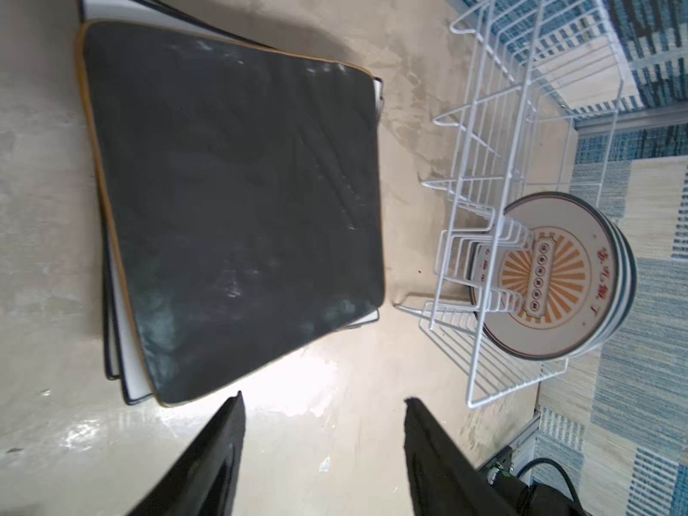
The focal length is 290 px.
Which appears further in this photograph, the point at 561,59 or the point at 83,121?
the point at 561,59

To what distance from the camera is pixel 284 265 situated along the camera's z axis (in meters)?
0.212

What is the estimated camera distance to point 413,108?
1.129 ft

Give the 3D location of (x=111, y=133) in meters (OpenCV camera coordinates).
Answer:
(-0.117, -0.058, 0.135)

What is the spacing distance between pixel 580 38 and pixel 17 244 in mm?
735

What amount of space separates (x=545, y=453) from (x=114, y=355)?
1.078 metres

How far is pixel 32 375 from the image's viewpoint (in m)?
0.160

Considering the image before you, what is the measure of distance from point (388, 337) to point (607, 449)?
778 millimetres

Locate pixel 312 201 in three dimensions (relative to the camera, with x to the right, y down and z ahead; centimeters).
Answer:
(-2.5, -4.1, 22.1)

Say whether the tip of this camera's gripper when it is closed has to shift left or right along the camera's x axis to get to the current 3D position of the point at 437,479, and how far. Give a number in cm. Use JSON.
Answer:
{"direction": "right", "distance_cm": 3.2}

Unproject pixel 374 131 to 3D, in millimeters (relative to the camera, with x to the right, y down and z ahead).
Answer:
(26, -104, 252)

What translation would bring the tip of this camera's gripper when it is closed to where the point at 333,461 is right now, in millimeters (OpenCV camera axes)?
(-6, 170, 243)

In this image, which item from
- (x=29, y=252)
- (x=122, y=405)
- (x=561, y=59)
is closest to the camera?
(x=29, y=252)

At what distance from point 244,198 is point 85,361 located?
0.141m

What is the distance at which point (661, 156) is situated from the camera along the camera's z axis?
696 millimetres

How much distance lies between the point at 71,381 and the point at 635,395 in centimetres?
103.3

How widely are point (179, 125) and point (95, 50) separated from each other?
4.4 centimetres

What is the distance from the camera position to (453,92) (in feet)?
1.284

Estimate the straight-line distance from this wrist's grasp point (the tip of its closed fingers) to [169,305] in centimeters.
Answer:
12.0

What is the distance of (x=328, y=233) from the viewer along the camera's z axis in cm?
23.5

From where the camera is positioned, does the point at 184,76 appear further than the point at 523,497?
No

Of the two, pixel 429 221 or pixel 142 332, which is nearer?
pixel 142 332

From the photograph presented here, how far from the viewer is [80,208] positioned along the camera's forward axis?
0.163m

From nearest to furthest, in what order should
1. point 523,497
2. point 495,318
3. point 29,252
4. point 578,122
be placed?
point 29,252 → point 495,318 → point 523,497 → point 578,122

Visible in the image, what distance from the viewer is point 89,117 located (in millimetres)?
129

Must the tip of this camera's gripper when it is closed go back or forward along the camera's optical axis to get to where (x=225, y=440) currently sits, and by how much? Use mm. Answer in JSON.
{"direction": "back", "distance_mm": 20}

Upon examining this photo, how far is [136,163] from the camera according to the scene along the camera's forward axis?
0.144 meters
